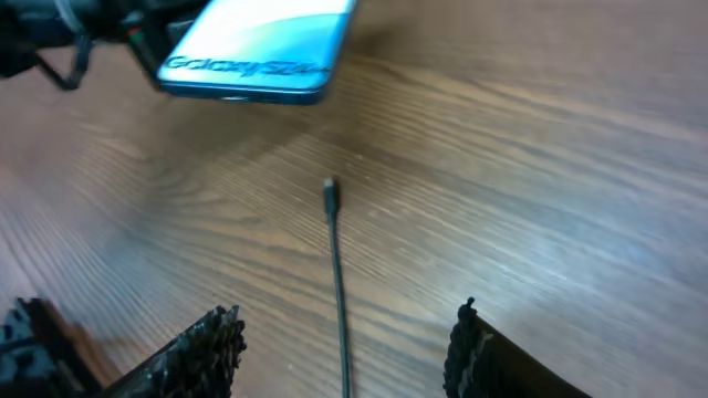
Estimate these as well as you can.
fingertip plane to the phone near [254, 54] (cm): 9
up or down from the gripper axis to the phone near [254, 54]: up
